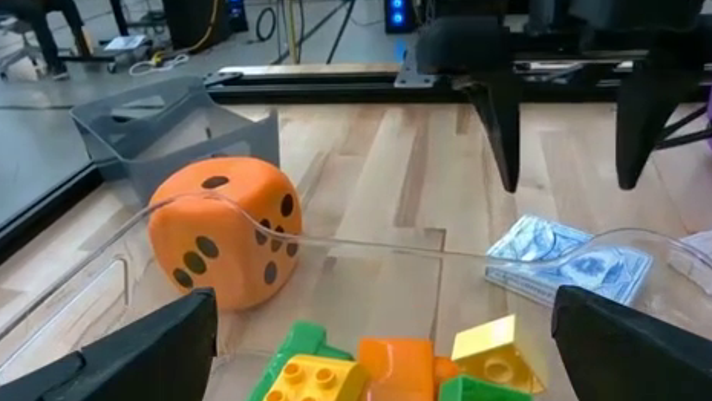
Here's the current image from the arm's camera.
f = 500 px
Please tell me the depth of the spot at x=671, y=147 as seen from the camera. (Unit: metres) 0.486 metres.
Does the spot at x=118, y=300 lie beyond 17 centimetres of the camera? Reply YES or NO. YES.
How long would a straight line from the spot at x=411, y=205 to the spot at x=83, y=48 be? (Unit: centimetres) 429.3 centimetres.
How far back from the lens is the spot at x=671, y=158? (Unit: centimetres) 46.9 centimetres.
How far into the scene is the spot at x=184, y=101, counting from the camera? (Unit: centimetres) 55.4 centimetres.
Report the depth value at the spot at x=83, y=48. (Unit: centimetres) 390.7 centimetres.
